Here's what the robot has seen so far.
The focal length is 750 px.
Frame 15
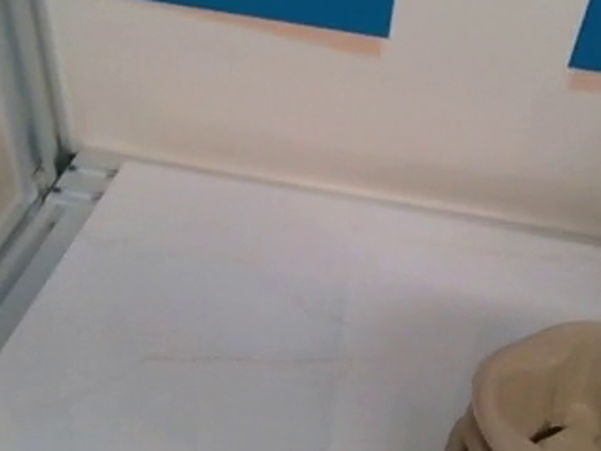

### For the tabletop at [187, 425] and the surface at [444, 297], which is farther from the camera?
the surface at [444, 297]

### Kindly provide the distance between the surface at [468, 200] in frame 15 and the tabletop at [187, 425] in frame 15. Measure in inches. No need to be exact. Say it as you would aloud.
twelve inches

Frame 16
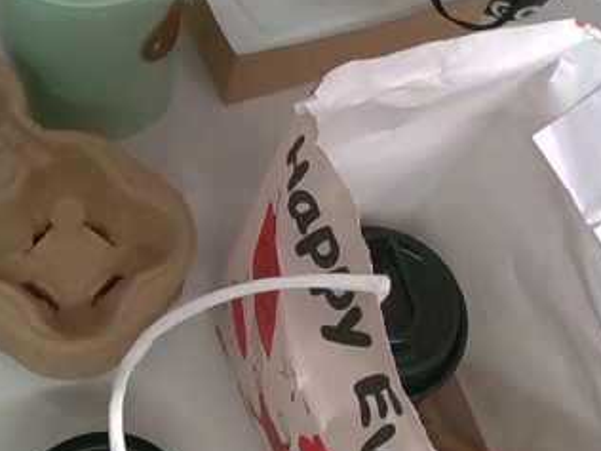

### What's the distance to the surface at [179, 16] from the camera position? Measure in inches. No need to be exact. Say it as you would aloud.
seventeen inches

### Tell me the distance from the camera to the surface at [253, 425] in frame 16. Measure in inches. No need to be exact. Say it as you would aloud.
seventeen inches

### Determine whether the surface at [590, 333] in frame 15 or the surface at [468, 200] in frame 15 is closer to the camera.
the surface at [590, 333] in frame 15

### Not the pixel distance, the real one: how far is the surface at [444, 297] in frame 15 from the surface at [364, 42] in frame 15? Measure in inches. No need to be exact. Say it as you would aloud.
seven inches

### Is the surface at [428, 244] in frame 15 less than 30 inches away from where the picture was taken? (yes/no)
yes

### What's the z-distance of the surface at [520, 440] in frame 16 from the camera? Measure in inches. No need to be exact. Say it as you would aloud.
fifteen inches

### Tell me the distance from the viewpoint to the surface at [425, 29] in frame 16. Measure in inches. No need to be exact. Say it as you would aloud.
twenty-one inches

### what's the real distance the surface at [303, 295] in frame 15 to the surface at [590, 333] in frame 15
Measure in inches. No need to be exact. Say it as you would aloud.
eight inches

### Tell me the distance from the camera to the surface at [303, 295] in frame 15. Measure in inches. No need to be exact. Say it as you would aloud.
twenty inches

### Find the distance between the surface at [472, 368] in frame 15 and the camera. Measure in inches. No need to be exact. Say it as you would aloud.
eighteen inches

